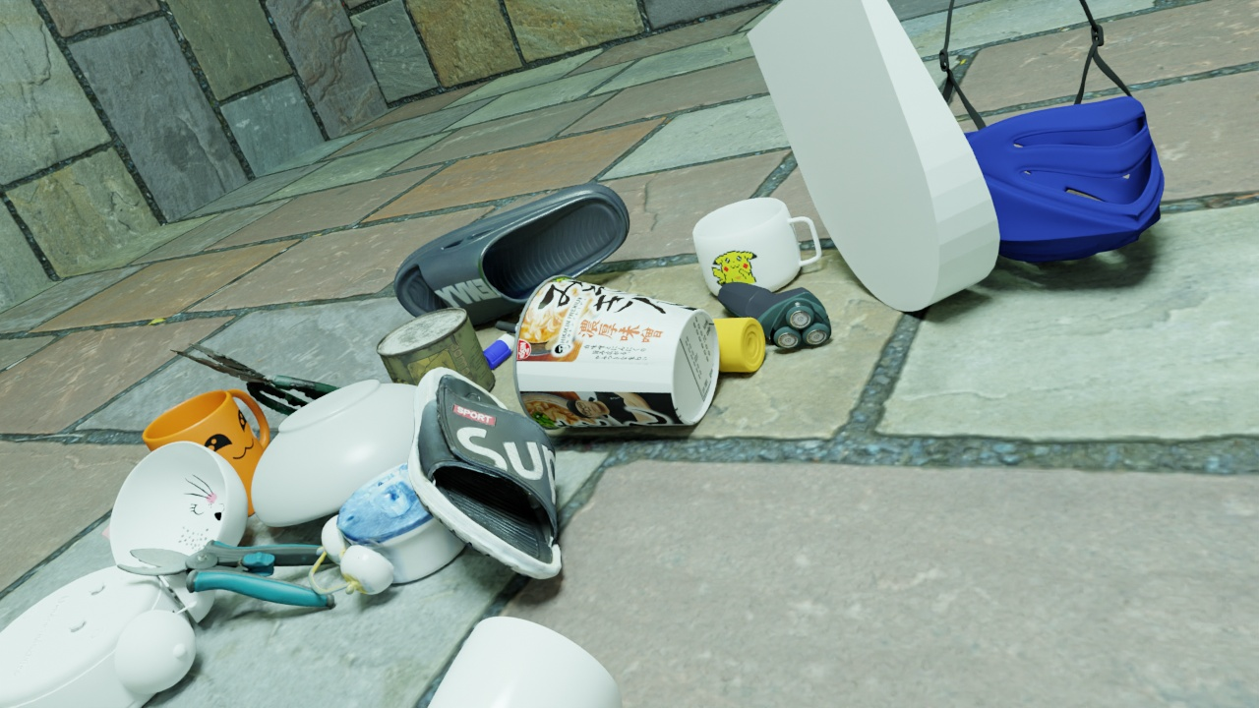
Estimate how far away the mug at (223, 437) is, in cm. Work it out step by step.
Edge pixels: (142, 433), (253, 508)
Physical size parallel to the image plane ≈ 12.0 cm
Apparent size = √((253 − 142)² + (508 − 433)²) = 134 px
Focal length ≈ 900 px
Distance from the camera = focal length × physical size / apparent size = 900 × 12.0 / 134 = 80.6 cm
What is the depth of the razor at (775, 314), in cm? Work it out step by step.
Edge pixels: (723, 305), (828, 314)
Physical size parallel to the image plane ≈ 8.9 cm
Apparent size = √((828 − 723)² + (314 − 305)²) = 105 px
Distance from the camera = focal length × physical size / apparent size = 900 × 8.9 / 105 = 76.3 cm
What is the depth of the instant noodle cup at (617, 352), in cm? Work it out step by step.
Edge pixels: (514, 352), (719, 352)
Physical size parallel to the image plane ≈ 15.7 cm
Apparent size = 719 − 514 = 205 px
Distance from the camera = focal length × physical size / apparent size = 900 × 15.7 / 205 = 68.9 cm
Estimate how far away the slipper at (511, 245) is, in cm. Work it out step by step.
Edge pixels: (402, 304), (629, 214)
Physical size parallel to the image plane ≈ 25.9 cm
Apparent size = √((629 − 402)² + (304 − 214)²) = 244 px
Distance from the camera = focal length × physical size / apparent size = 900 × 25.9 / 244 = 95.5 cm
